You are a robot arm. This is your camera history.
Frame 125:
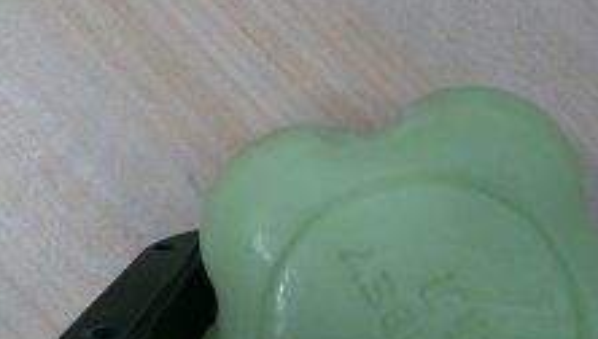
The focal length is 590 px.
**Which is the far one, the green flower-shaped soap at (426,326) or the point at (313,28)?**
The point at (313,28).

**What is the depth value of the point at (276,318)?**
6.0 centimeters.

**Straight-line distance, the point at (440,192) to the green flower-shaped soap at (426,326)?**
1.8 centimeters.

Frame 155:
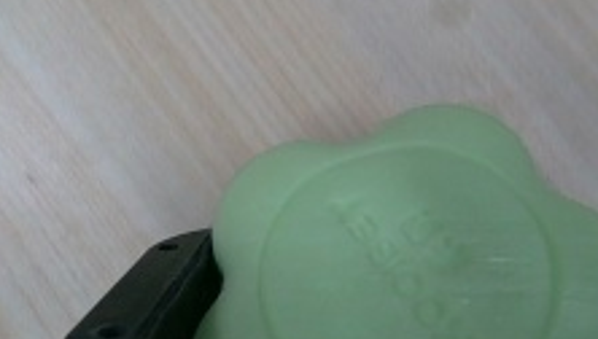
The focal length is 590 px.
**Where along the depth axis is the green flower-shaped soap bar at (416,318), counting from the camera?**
6.6 centimeters.

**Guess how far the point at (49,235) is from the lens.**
12.6 centimeters.

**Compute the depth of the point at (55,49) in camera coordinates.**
12.9 centimeters.

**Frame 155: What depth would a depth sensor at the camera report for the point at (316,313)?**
6.9 centimeters.

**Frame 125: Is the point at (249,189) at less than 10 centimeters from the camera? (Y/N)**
Y.

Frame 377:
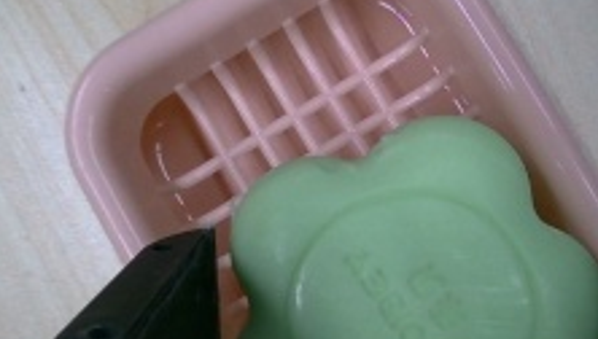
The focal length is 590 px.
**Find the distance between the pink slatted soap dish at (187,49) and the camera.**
11.7 centimeters.

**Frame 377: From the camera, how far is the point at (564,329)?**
8.6 centimeters.

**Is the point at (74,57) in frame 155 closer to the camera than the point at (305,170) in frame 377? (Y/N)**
N.

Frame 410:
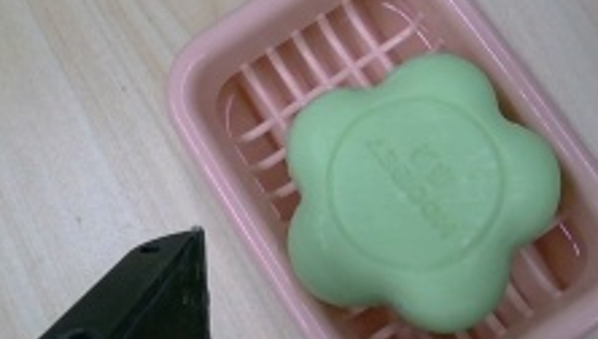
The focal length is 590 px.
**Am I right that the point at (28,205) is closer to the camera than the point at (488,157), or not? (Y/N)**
N.

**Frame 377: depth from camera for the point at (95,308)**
7.2 centimeters.

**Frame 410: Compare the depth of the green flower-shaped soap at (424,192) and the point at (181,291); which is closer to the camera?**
The point at (181,291).

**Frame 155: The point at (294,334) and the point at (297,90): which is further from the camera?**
The point at (297,90).

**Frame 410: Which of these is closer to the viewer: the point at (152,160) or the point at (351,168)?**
The point at (351,168).

